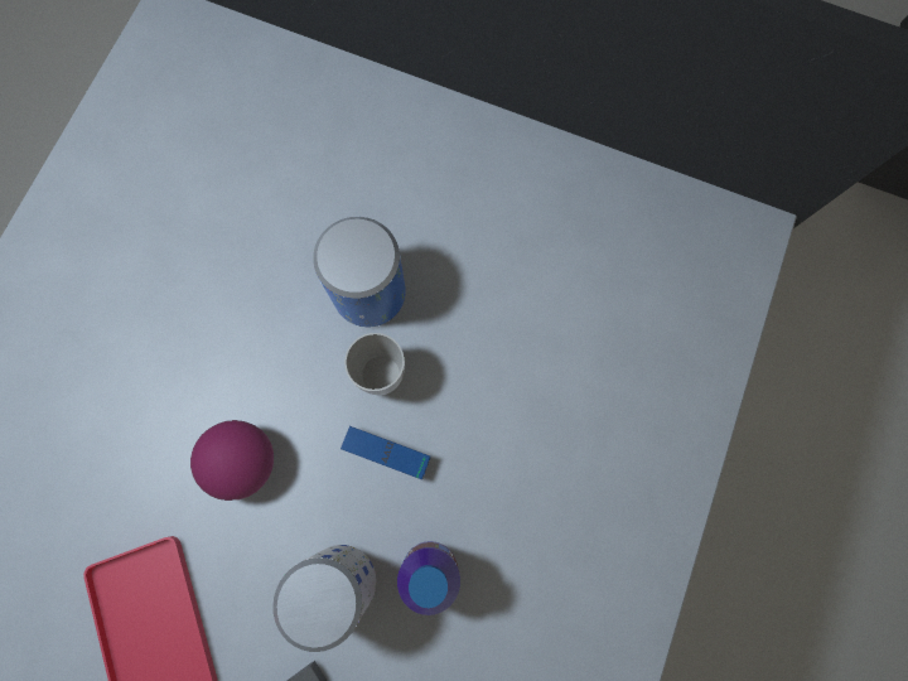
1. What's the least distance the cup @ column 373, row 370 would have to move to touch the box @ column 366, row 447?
around 35 mm
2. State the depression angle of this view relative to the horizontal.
around 77°
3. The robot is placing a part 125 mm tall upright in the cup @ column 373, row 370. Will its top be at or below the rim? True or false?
false
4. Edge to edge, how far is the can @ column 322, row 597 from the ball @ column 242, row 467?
around 76 mm
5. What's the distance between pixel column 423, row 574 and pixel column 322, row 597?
around 77 mm
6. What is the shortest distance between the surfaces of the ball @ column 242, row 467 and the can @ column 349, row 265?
around 131 mm
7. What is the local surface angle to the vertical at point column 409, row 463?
around 90°
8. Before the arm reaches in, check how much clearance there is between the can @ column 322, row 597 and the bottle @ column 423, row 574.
around 24 mm
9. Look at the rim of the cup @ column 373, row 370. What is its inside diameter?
around 49 mm
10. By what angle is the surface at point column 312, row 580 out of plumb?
around 90°
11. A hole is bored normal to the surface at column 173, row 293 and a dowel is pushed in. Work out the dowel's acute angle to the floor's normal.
around 0°
